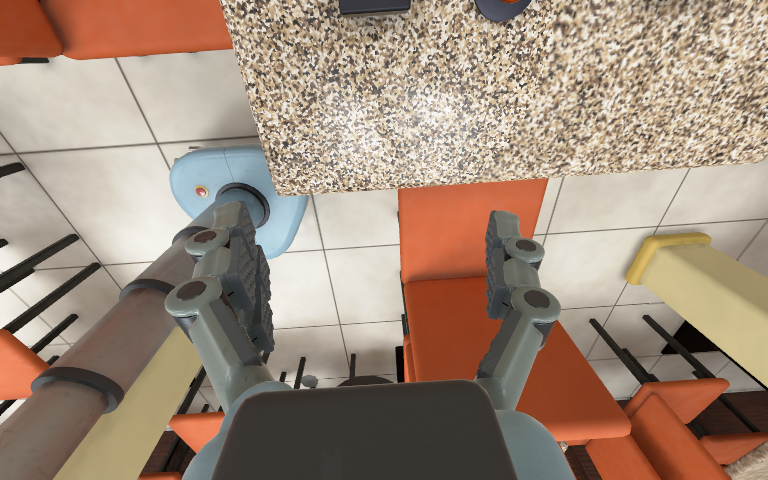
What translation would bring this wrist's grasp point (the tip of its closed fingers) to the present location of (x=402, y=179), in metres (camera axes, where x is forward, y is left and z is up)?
(0.380, -0.040, 0.110)

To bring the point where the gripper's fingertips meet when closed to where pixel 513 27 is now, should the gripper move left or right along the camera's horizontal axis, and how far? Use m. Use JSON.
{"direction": "right", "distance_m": 0.194}

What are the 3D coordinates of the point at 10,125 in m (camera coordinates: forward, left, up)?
(1.119, 1.502, 0.461)

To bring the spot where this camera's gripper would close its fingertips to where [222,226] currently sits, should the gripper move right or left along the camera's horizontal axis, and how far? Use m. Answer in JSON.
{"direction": "left", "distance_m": 0.060}

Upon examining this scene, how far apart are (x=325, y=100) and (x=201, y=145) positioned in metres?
1.021

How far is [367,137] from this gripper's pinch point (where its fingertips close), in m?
0.379

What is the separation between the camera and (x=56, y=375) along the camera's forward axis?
16.97 inches

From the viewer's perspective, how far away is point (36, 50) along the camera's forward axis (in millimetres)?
535

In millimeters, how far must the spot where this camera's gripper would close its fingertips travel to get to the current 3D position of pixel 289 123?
403

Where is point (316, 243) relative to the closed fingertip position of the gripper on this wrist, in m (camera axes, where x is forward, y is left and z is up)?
(1.330, 0.353, -0.023)

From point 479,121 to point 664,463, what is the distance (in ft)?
6.640

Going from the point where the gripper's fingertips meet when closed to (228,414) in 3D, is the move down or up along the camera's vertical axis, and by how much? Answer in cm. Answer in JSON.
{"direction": "down", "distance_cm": 3.9}

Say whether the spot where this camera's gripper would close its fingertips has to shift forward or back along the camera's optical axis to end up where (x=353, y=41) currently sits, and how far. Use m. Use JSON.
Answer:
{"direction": "forward", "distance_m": 0.263}

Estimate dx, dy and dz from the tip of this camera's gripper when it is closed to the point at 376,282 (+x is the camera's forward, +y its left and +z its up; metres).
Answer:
(1.492, 0.039, -0.255)

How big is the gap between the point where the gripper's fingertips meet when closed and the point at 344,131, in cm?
38.1

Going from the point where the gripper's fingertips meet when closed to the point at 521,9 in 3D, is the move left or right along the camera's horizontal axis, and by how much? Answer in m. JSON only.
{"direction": "right", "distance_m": 0.198}

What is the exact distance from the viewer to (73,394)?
1.412ft

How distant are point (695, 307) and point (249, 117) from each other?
2.183 metres

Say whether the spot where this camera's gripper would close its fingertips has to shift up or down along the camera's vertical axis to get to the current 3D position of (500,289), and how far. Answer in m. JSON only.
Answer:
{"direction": "down", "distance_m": 0.022}

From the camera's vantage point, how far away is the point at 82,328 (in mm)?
1759
